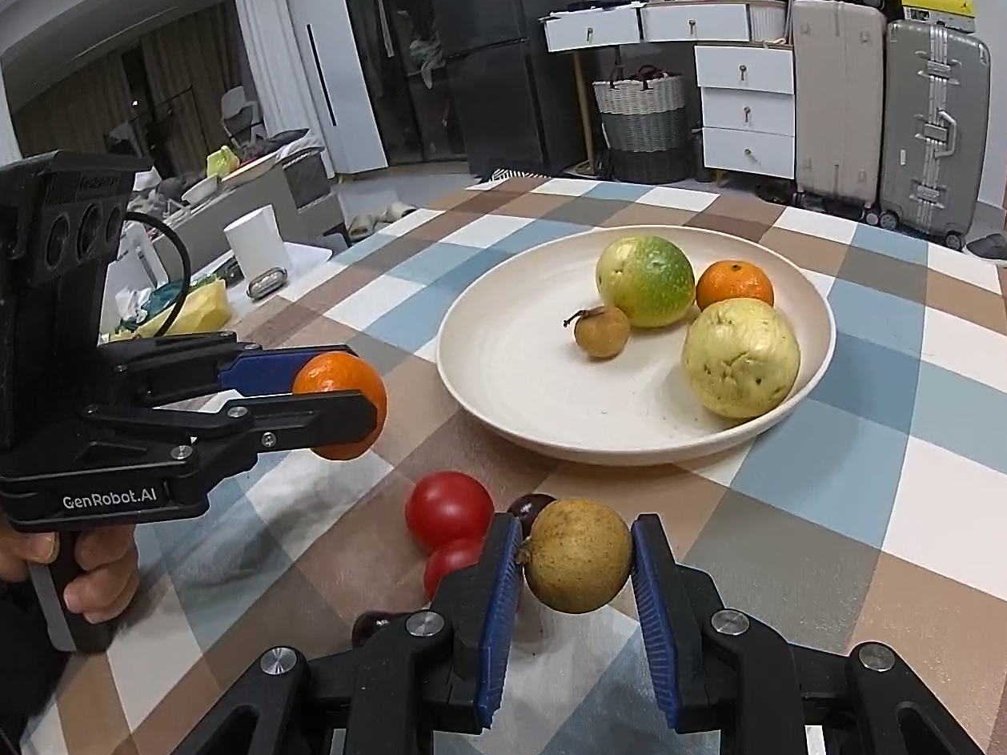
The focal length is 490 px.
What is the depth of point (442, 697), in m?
0.066
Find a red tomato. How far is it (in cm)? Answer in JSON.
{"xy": [446, 506], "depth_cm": 16.2}
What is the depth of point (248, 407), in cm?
13.5
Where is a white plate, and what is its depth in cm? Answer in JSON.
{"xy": [508, 361], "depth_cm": 25.7}
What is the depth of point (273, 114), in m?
2.506
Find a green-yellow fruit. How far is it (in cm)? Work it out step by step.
Position in the image: (740, 358)
Edge pixels: (712, 304), (770, 409)
Apparent size = √((770 − 712)² + (409 − 304)²) = 120 px
True size ≈ 4.6 cm
Distance = focal length × true size / apparent size = 490 × 4.6 / 120 = 18.8 cm
